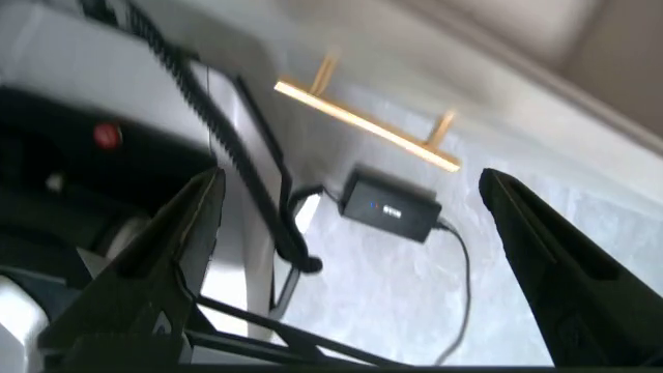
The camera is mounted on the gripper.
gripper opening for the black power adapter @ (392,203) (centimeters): 12
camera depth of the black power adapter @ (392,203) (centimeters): 77
